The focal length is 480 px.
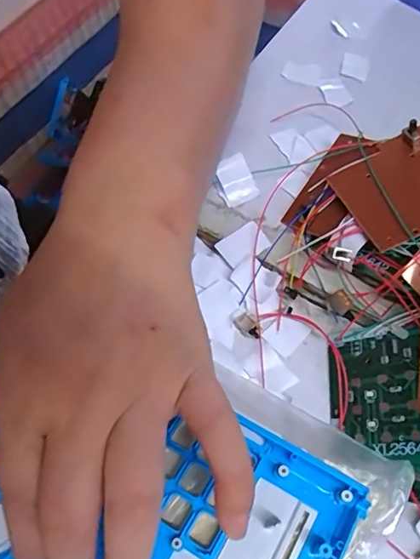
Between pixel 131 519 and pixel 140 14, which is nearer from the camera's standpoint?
pixel 131 519

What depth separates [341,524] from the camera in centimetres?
20.3

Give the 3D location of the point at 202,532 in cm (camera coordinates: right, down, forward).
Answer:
(-0.3, 11.2, 20.8)

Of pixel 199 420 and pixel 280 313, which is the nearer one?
pixel 199 420

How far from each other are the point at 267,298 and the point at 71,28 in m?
0.961

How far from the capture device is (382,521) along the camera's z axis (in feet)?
0.681

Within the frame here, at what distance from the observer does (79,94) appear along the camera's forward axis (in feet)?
3.661

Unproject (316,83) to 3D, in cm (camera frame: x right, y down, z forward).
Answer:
(8.1, -14.8, 37.3)

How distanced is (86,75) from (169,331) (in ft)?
3.492

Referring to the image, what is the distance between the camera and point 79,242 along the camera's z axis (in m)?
0.194

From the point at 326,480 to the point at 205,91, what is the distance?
19.1cm

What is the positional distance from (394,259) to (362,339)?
0.048m

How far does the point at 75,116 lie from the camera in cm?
112.0

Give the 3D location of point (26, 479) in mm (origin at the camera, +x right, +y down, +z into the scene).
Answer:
(-65, 72, 172)

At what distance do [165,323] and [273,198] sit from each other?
0.158 metres

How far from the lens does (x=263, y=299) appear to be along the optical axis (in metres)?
0.292

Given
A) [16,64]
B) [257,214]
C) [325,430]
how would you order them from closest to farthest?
[325,430]
[257,214]
[16,64]

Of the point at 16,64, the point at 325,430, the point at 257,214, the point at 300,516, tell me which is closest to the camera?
the point at 300,516

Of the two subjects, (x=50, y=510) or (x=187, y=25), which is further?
(x=187, y=25)

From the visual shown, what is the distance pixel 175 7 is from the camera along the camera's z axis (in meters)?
0.244

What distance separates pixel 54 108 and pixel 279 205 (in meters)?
0.887

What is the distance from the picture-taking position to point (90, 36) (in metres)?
1.094

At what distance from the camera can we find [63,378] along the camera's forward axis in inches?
6.59
